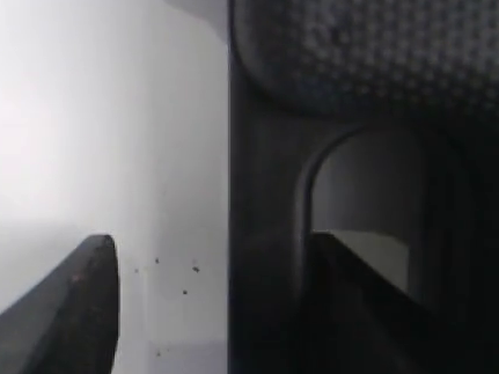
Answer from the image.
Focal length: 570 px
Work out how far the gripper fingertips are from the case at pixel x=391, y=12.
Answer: Approx. 7.1 cm.
